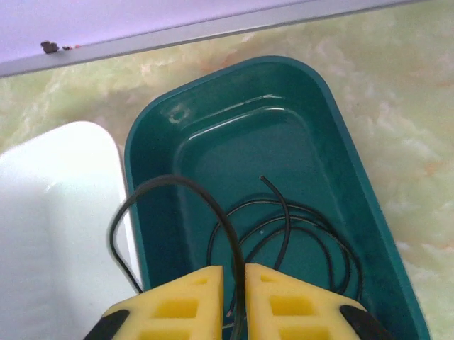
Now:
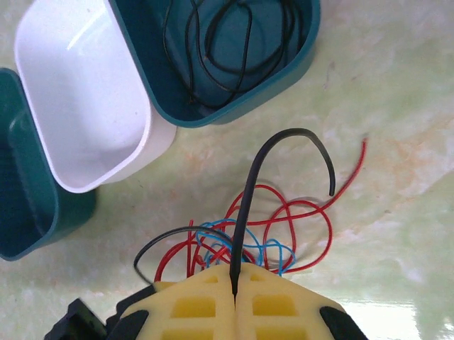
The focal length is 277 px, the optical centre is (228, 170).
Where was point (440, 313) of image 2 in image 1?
out of view
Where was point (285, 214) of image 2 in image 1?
out of view
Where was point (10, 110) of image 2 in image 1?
out of view
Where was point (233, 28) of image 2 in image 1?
[274, 250]
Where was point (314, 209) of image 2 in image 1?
out of view
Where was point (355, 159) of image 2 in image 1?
out of view
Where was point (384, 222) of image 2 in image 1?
out of view
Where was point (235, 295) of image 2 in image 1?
on the gripper
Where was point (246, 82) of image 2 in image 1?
hidden
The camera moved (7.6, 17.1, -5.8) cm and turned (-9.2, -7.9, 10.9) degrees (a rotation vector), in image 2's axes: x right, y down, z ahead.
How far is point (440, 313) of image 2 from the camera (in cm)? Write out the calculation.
Match in image 1: out of view, so can't triangulate
Depth by eye ≈ 22.3 cm
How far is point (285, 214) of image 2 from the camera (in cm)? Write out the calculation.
Match in image 1: out of view, so can't triangulate
Depth by eye ≈ 27.5 cm
